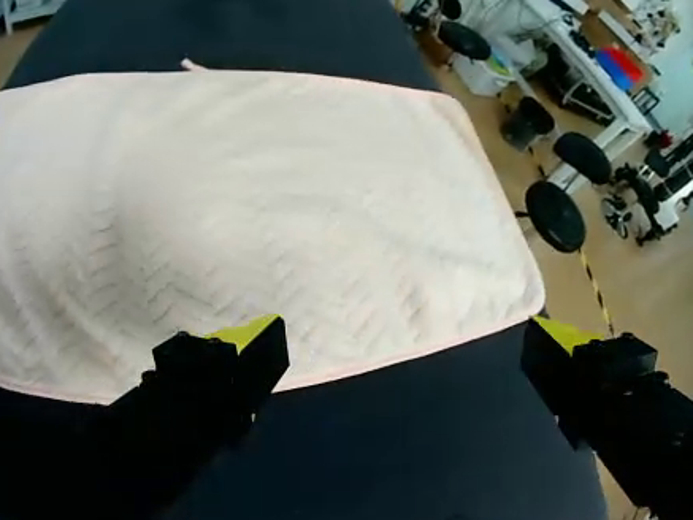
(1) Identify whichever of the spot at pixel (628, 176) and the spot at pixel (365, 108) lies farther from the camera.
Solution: the spot at pixel (628, 176)
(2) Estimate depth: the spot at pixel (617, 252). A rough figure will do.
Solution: 1.7 m
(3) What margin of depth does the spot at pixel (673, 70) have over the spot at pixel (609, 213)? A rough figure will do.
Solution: 0.4 m
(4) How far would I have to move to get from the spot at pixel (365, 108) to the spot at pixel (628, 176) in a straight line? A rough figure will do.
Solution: 2.6 m
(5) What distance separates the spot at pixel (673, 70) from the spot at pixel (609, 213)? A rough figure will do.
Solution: 3.3 m
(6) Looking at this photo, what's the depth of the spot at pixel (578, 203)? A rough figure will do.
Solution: 1.8 m
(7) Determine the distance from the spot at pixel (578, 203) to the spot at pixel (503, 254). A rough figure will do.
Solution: 1.9 m
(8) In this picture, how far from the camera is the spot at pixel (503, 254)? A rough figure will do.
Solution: 0.4 m
